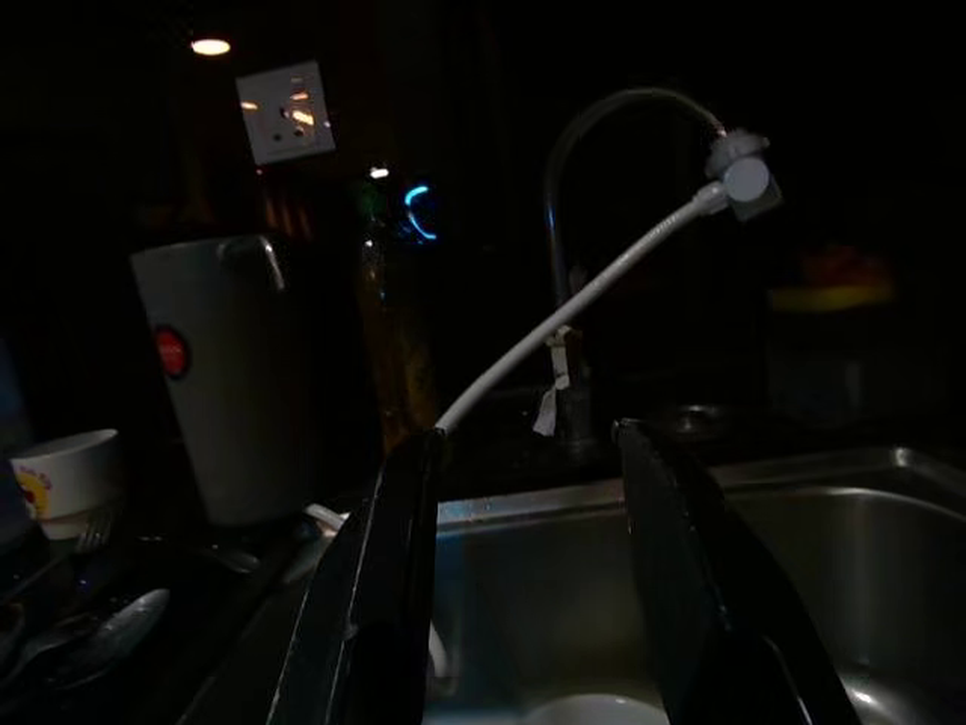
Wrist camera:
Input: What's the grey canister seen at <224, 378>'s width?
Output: 11.9 cm
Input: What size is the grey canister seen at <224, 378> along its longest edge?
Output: 23.9 cm
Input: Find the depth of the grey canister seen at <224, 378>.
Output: 50.3 cm
